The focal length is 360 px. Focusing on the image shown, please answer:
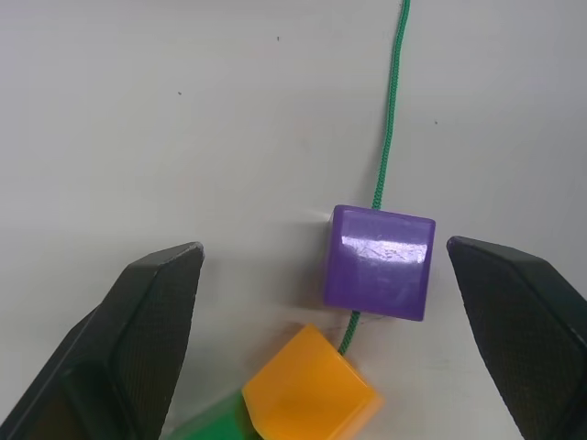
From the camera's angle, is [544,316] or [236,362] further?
[236,362]

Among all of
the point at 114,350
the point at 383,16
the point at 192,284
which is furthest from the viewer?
the point at 383,16

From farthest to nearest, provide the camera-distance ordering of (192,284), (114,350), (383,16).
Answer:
(383,16) > (192,284) > (114,350)

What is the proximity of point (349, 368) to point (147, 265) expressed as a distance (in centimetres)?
5.7

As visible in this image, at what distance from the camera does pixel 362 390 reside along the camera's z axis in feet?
0.30

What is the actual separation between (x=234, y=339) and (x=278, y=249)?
32 mm

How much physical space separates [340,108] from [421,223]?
54 millimetres

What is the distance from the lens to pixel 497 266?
7.8cm

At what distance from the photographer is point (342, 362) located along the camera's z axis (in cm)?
9.5

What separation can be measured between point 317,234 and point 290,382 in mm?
47

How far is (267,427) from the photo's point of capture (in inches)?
3.51

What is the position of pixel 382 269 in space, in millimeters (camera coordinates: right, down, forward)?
(23, 13, 93)

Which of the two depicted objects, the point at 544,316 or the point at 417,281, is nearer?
the point at 544,316

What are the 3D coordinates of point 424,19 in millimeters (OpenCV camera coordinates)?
(49, -75, 134)

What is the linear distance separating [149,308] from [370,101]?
100 millimetres

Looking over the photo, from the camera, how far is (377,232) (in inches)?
3.75

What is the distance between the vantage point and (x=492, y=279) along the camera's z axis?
0.261 feet

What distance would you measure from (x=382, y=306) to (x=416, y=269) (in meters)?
0.01

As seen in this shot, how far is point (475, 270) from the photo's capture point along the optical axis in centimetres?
8.6

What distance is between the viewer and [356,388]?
9.2 cm

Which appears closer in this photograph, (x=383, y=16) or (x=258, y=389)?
(x=258, y=389)

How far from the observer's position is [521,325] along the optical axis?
69mm

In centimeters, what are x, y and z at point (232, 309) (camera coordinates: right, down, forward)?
(-2.0, 2.9, 11.5)
